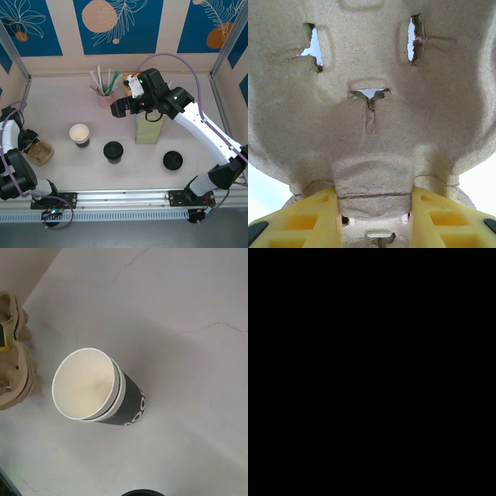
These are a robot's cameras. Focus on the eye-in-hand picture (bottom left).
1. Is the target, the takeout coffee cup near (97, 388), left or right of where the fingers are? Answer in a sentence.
With the gripper as reference, the takeout coffee cup near (97, 388) sits to the left.
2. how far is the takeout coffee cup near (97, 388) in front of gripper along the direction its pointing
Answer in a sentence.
The remaining forward travel before the fingers are even with the takeout coffee cup near (97, 388) is 12.4 inches.
